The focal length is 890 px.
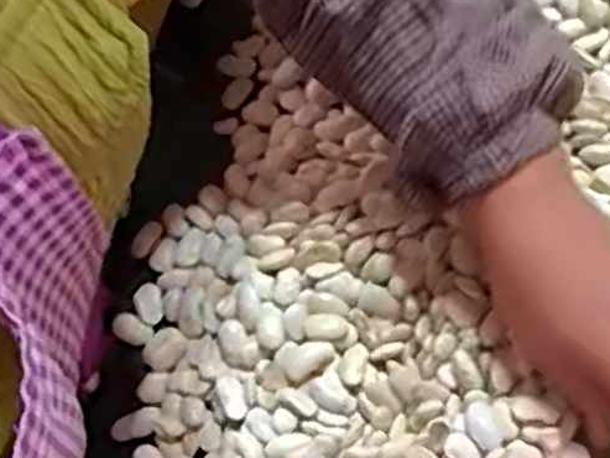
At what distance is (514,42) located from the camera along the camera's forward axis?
0.357 meters

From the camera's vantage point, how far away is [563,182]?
35.2 centimetres

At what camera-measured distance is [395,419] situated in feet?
1.318

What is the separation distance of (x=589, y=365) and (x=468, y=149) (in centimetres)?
10.2

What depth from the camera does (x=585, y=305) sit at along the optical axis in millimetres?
343

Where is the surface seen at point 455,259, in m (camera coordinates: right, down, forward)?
(0.073, 0.015, 0.416)

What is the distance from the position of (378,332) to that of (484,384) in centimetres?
5.6

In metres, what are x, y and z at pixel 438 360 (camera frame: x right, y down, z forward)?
(0.062, 0.061, 0.399)

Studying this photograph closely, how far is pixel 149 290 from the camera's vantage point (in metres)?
0.455

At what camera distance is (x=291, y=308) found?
0.423 meters

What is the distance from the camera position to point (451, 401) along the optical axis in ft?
1.285

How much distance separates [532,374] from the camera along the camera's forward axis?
391 millimetres

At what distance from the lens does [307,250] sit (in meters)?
0.437

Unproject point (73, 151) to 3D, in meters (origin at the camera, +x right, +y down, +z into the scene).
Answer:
(-0.066, -0.022, 0.276)

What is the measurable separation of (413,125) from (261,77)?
0.162m
